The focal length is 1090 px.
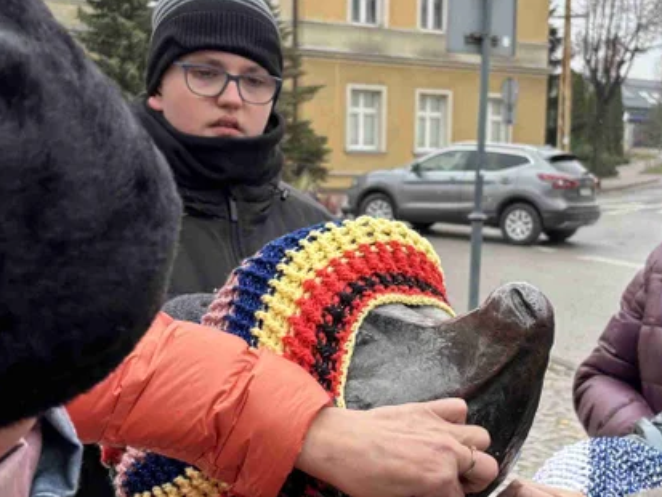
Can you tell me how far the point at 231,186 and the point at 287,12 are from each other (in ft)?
82.0

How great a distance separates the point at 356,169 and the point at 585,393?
24.8 m

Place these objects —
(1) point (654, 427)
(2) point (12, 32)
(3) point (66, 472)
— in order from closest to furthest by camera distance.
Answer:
1. (2) point (12, 32)
2. (3) point (66, 472)
3. (1) point (654, 427)

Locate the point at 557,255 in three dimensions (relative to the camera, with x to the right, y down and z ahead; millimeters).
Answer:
(3219, 104, 15290)

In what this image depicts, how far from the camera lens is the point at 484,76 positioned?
624 cm

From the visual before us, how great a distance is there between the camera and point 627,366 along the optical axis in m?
2.99

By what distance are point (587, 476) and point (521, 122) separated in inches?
1168

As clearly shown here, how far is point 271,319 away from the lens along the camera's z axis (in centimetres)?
123

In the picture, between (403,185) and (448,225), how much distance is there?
1330 mm

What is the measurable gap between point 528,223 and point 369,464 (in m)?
15.7

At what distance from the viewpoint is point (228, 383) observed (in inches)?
45.7

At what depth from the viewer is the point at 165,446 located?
120cm

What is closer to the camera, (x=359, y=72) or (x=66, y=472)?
(x=66, y=472)

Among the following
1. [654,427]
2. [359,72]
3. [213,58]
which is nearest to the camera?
[654,427]

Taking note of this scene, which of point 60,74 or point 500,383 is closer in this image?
point 60,74

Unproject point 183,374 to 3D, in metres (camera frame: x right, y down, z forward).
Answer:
(-0.16, 0.14, 1.18)

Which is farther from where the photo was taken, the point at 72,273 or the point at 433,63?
the point at 433,63

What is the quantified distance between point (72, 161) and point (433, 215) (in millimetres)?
16690

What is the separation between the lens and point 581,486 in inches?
59.8

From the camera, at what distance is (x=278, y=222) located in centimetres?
264

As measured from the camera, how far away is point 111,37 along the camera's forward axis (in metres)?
20.1

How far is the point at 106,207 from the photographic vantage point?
0.78 metres

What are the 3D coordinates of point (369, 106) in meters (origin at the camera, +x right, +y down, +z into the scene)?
(1.01, -3.62, 27.98)
